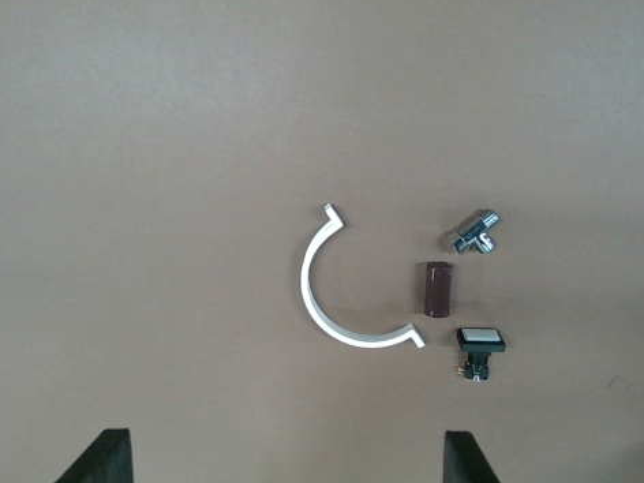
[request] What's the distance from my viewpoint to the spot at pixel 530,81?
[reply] Approximately 57.5cm
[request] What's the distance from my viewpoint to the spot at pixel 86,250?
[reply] Approximately 63.4cm
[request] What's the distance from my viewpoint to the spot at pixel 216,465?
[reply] Approximately 68.7cm
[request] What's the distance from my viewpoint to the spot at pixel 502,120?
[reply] Approximately 58.5cm
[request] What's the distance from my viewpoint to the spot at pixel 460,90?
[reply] Approximately 58.0cm
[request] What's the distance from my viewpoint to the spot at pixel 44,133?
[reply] Approximately 60.8cm
